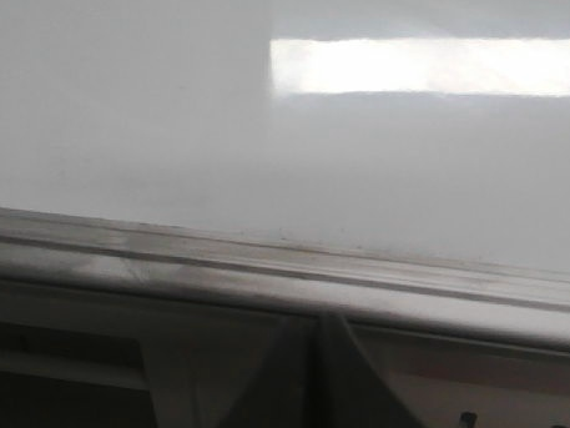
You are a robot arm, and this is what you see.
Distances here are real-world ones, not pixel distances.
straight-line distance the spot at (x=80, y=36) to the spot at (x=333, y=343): 164 mm
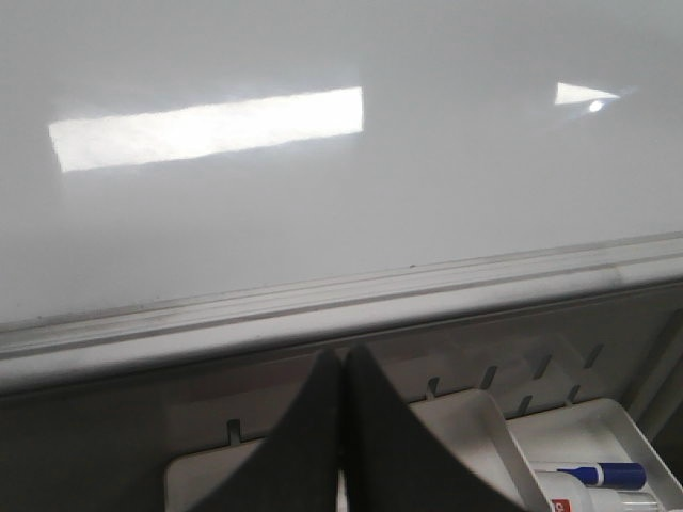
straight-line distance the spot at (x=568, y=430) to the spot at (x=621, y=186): 174 mm
